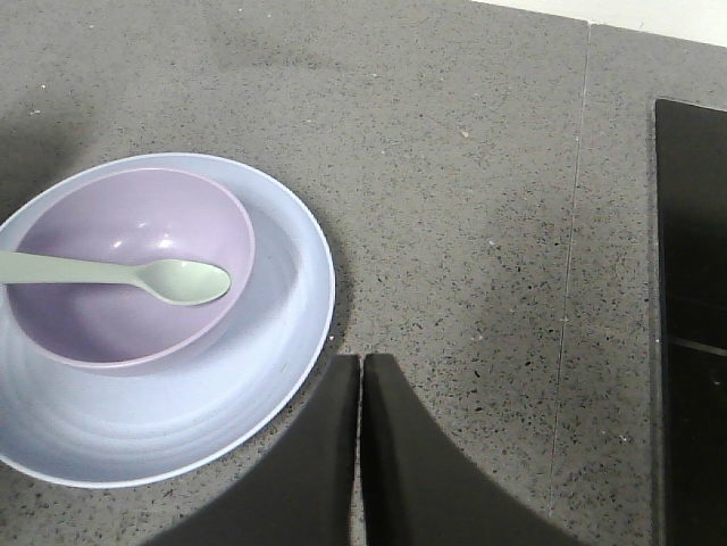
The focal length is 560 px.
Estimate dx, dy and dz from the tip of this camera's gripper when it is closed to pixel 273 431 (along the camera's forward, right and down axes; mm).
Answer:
(201, -51, 71)

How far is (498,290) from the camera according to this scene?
1.248ft

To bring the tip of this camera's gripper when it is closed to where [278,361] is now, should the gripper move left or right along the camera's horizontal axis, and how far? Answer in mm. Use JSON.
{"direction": "left", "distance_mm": 50}

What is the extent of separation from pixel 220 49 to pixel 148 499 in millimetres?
405

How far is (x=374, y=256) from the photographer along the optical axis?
1.299ft

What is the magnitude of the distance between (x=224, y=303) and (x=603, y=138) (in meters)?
0.336

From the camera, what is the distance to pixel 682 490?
0.301 meters

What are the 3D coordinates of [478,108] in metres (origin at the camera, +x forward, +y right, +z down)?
(0.491, 0.101, -0.127)

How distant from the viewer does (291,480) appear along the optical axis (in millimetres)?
71

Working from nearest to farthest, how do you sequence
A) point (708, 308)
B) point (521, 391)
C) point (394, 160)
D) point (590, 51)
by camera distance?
point (521, 391) → point (708, 308) → point (394, 160) → point (590, 51)

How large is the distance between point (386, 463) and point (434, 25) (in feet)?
1.834

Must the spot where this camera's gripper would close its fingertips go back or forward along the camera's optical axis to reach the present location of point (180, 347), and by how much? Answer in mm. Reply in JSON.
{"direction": "forward", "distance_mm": 164}

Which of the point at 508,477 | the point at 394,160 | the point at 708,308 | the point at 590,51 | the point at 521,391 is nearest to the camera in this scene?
the point at 508,477

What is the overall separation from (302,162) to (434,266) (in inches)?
5.56

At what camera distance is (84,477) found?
0.931ft

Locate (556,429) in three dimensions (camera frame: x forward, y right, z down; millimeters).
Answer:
(326, 111, 101)

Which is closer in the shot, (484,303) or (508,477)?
(508,477)

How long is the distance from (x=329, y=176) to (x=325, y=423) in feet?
1.200

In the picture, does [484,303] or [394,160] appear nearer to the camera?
[484,303]

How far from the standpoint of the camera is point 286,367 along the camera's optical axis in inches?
12.99

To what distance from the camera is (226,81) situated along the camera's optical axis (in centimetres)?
50.8

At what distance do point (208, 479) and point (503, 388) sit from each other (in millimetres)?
177

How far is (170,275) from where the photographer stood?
361 millimetres

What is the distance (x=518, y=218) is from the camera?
0.418m

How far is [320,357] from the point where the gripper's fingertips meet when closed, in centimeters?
23.2

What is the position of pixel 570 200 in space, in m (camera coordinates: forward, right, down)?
(0.430, 0.158, -0.041)
